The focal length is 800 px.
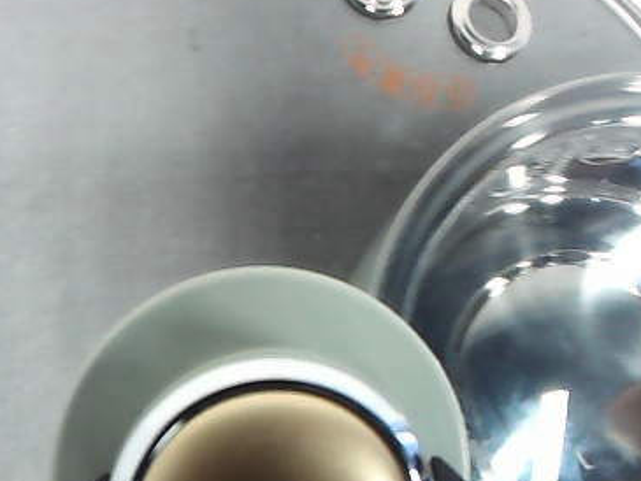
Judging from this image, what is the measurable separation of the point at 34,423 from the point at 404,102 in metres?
0.283

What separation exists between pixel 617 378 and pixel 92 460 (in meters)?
0.336

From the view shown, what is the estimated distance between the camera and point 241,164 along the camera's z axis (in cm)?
47.2

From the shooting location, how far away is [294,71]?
1.608ft

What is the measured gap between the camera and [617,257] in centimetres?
40.6

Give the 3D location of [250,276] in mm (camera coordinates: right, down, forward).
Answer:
(-11, 6, 123)

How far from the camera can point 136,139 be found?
18.67 inches

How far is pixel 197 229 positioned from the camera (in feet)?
1.511

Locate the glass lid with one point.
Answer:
(51, 172)

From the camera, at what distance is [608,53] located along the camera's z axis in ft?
1.648

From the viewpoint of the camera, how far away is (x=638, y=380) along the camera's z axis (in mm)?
389

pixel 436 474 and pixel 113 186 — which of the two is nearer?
pixel 436 474

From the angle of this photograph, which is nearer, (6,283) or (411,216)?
(411,216)

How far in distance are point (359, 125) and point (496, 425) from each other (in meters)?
0.191

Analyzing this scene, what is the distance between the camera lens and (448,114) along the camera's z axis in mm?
487

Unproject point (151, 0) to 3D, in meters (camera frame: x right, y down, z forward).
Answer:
(-0.104, -0.147, 0.499)

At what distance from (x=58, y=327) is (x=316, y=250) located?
0.501ft

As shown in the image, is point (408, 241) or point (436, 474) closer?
point (436, 474)
